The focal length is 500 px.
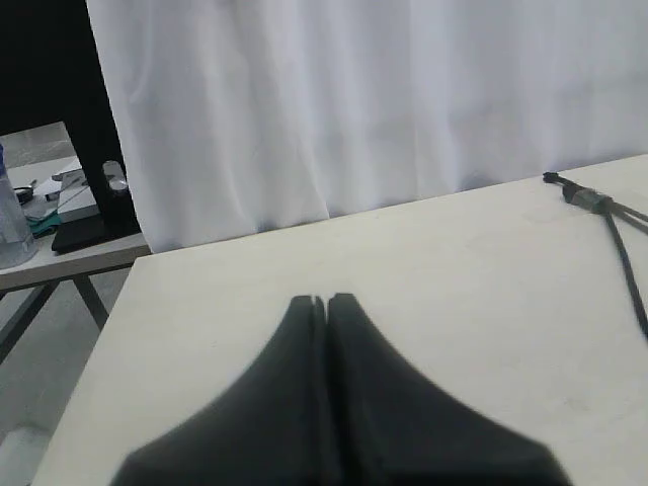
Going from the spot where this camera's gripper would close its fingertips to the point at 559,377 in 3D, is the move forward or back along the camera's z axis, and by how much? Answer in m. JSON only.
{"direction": "forward", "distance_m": 0.262}

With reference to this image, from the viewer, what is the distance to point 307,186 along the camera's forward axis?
26.69 inches

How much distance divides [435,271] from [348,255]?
4.41 inches

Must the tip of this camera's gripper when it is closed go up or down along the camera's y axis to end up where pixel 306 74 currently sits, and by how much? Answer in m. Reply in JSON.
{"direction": "up", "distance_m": 0.216}

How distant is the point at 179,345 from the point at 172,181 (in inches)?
9.86

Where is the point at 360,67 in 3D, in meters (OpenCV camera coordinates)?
(0.049, -0.195, 0.636)

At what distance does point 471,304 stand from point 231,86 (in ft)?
1.243

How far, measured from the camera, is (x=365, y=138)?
674mm

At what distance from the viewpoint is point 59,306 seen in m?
1.689

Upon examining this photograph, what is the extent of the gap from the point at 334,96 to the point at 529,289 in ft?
1.095

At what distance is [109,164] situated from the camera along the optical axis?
824 millimetres

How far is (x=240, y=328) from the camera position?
0.502 meters

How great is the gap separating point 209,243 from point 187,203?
0.214ft

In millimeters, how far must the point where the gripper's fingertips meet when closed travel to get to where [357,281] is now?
432

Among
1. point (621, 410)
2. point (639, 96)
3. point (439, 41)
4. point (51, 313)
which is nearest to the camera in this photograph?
point (621, 410)

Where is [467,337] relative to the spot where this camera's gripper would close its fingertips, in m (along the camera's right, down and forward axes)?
(0.125, 0.071, 0.319)

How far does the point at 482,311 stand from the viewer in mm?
468

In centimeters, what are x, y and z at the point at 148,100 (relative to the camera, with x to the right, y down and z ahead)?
(-21.5, -14.8, 62.0)

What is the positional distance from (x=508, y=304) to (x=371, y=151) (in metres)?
0.294

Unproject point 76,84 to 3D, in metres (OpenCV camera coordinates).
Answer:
(-0.370, -0.204, 0.756)

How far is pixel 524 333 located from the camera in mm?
432

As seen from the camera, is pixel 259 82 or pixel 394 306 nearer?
pixel 394 306

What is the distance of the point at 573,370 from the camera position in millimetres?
387

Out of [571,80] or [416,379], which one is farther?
[571,80]

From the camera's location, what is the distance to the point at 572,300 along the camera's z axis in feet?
1.514

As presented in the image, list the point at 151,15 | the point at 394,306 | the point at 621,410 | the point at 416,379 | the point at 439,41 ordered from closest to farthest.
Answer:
1. the point at 416,379
2. the point at 621,410
3. the point at 394,306
4. the point at 151,15
5. the point at 439,41

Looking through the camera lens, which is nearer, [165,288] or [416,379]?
[416,379]
